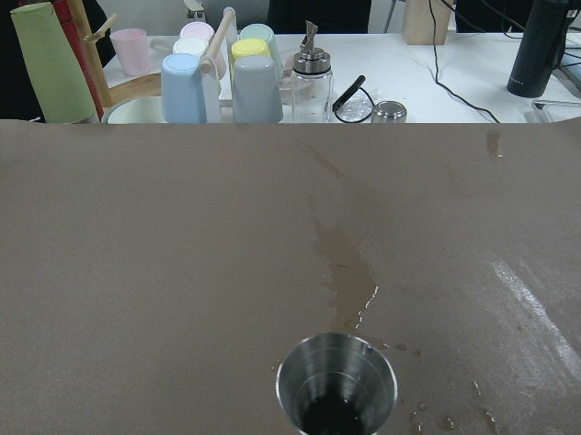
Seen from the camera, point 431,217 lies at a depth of 41.9 centimeters.
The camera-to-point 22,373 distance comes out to 29.7 centimeters.
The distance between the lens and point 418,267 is 36.9 centimeters.
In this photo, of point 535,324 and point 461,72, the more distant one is point 461,72.
